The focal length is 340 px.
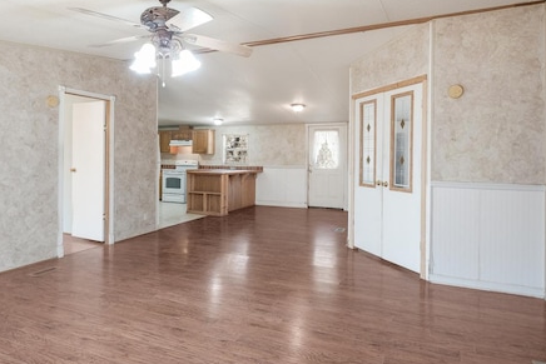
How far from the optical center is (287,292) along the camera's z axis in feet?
10.6

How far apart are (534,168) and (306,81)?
3.51 meters

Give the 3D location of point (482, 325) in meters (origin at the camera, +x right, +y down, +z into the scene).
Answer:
(1.54, 1.05, 2.63)

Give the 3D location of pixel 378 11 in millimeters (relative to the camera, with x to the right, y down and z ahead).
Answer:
(952, -1539, 3003)

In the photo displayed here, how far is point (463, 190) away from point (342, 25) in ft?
6.51

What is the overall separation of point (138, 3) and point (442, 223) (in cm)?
340

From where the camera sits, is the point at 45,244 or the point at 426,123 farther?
the point at 45,244

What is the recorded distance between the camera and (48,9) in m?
2.81

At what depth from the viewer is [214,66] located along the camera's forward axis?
5290 millimetres

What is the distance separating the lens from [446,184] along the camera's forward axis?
334 centimetres

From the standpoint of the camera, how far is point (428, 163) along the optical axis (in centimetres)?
339

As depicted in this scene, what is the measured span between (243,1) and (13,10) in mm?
1962

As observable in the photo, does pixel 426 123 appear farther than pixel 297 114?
No

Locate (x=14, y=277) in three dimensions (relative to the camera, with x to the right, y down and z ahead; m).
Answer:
(-2.67, 0.97, 3.59)

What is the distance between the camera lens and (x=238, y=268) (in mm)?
3902

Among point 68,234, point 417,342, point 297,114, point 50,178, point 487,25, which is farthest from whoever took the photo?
point 297,114

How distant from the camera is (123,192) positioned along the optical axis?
4.92 m

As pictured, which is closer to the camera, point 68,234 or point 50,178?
point 50,178

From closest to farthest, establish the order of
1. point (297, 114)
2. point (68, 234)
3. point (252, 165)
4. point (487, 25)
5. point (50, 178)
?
point (487, 25)
point (50, 178)
point (68, 234)
point (297, 114)
point (252, 165)

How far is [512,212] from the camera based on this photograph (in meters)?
3.13

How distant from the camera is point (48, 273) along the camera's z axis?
146 inches

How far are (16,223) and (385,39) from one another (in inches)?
180

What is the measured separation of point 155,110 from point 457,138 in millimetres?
4226
